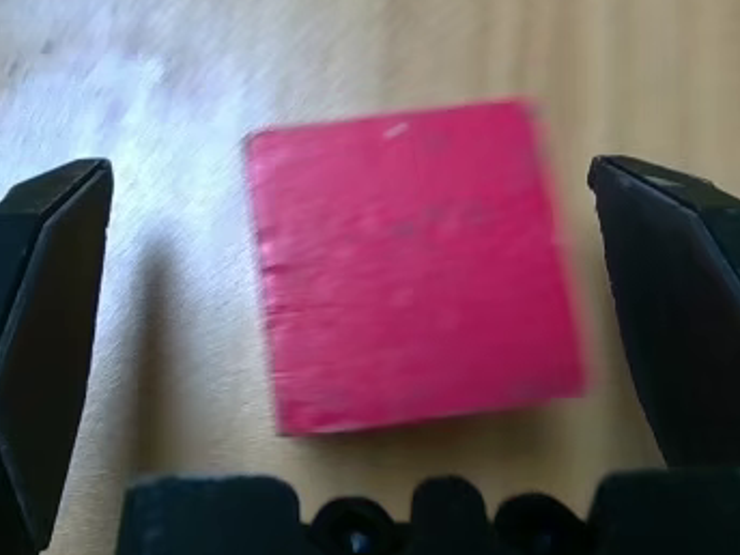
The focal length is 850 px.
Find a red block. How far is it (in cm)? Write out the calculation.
Pixel: (418, 265)
Endpoints: (396, 112), (434, 417)
Size in pixels = √((434 − 396)² + (417 − 112)²) = 307 px
Real size ≈ 3.8 cm
Distance from the camera = focal length × real size / size in pixels = 850 × 3.8 / 307 = 10.5 cm
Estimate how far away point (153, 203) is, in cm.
14.6
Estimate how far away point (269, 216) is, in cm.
10.6
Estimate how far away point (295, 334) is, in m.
0.102
